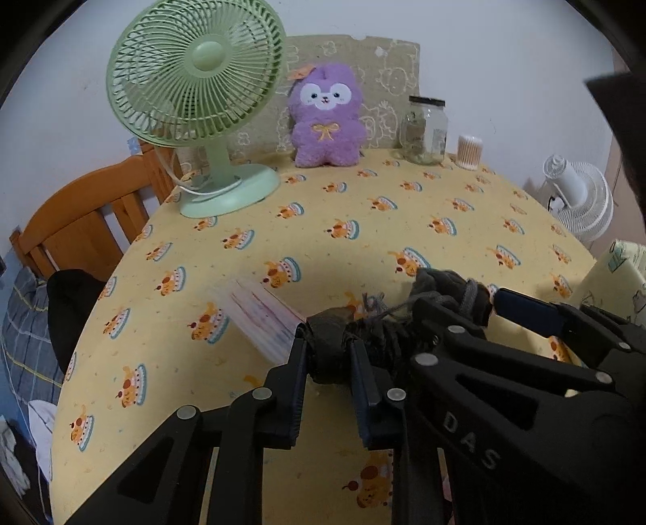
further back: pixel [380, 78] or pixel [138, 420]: pixel [380, 78]
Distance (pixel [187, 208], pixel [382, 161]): 0.359 meters
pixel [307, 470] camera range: 0.107 meters
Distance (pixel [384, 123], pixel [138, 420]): 0.628 meters
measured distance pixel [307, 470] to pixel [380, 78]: 0.616 meters
